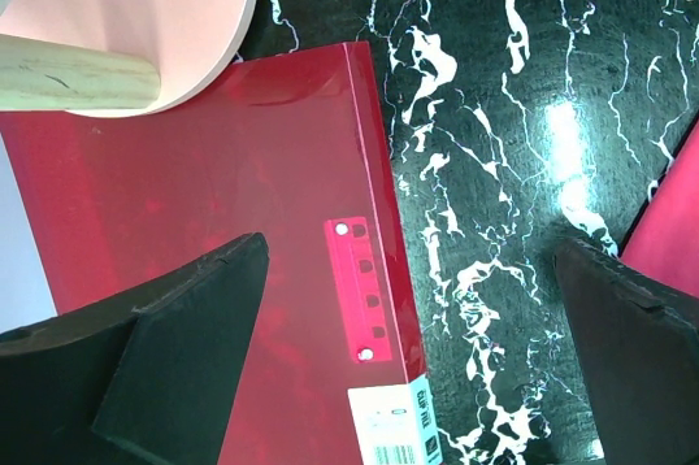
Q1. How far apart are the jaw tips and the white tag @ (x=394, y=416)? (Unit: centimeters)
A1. 23.5 centimeters

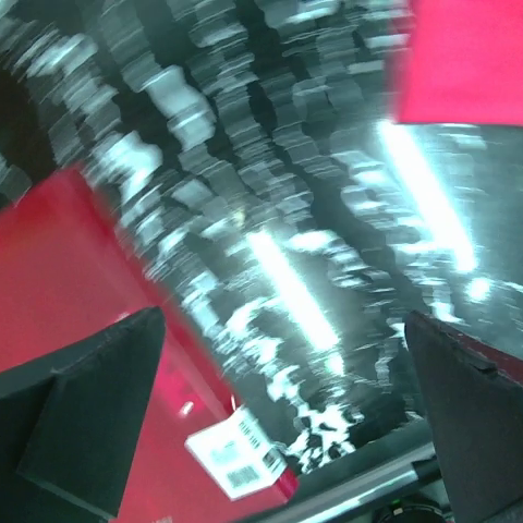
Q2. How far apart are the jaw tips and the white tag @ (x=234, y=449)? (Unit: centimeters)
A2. 24.0 centimeters

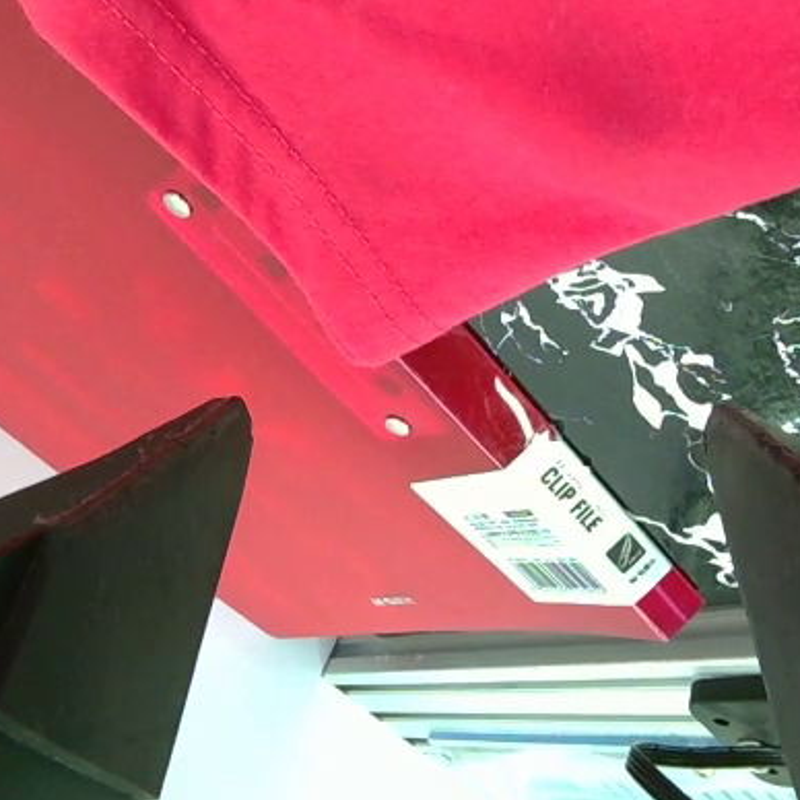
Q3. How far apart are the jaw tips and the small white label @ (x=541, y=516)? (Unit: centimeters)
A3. 10.3 centimeters

